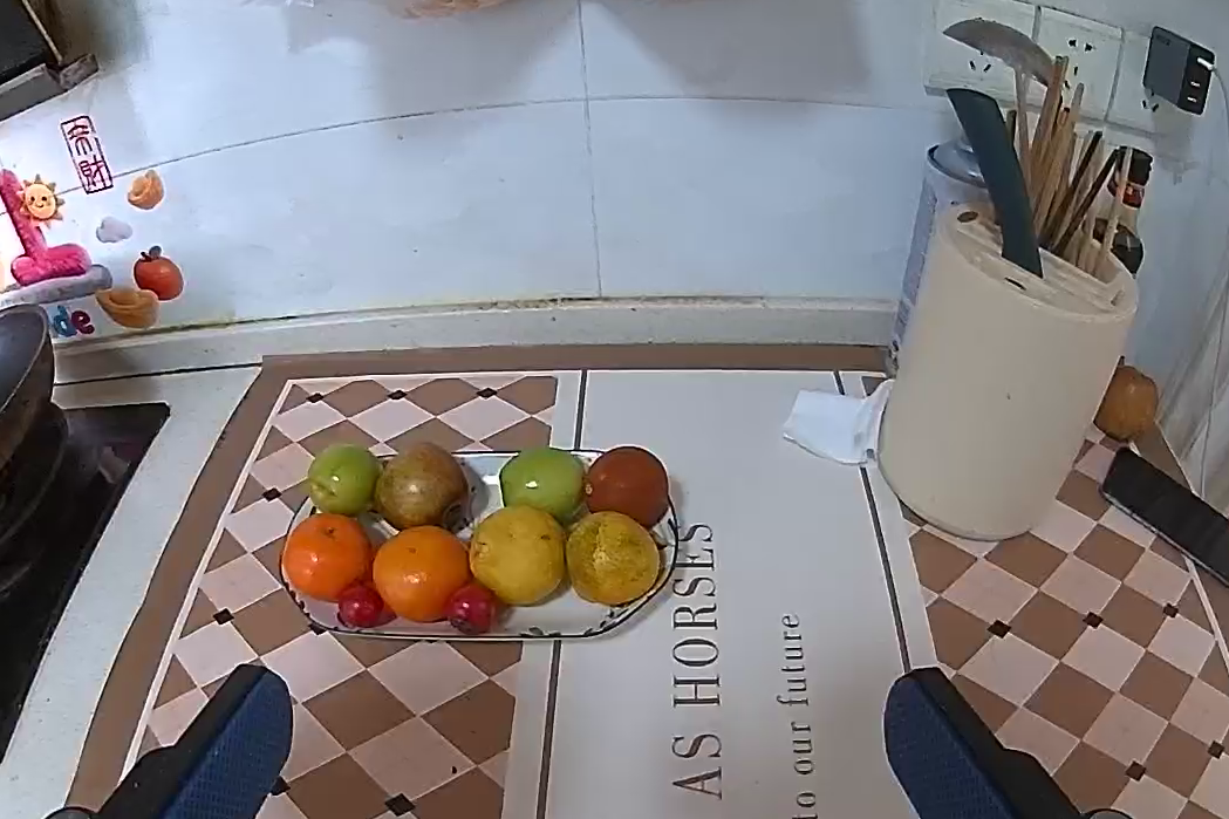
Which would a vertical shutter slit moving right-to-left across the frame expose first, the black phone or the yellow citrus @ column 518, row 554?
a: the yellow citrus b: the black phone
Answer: b
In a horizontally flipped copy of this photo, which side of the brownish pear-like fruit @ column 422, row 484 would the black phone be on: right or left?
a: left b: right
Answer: a
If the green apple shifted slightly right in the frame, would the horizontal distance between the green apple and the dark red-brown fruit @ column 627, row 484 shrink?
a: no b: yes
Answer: b
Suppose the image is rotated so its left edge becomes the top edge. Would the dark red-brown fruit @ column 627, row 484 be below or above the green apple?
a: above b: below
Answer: b
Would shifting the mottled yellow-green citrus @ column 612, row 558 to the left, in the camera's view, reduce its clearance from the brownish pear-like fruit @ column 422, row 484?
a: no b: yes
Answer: b
